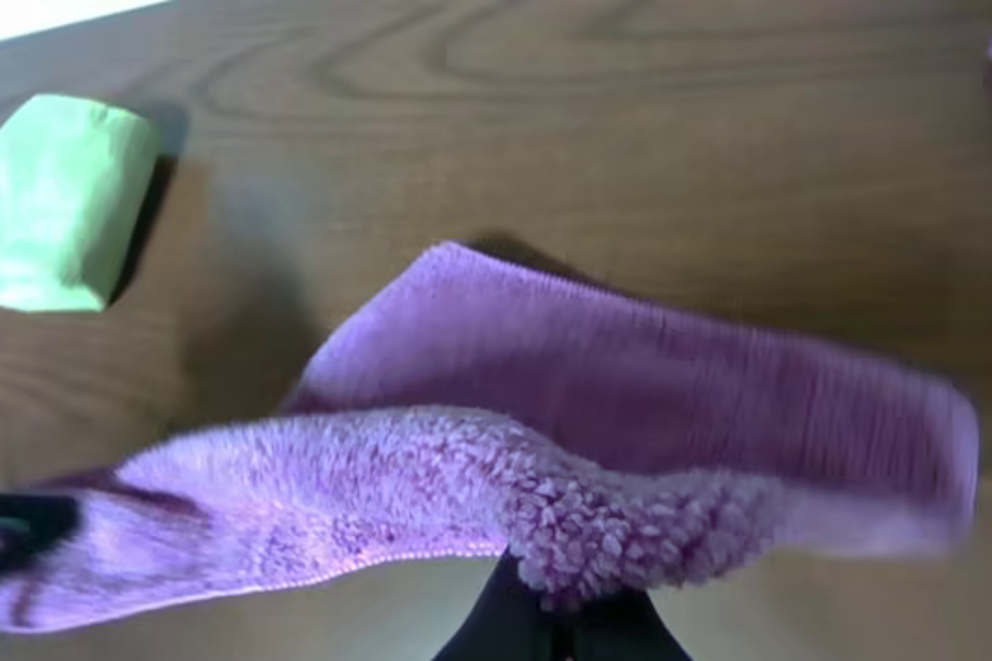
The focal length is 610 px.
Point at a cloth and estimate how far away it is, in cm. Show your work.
Location: (64, 164)
Edges: (29, 309), (76, 99)
Size in the image = √((76 - 29)² + (309 - 99)²) = 215 px
Actual size ≈ 14.5 cm
Depth = focal length × actual size / size in the image = 610 × 14.5 / 215 = 41.1 cm
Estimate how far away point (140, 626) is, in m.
0.310
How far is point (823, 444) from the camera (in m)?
0.225
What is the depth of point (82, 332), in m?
0.398
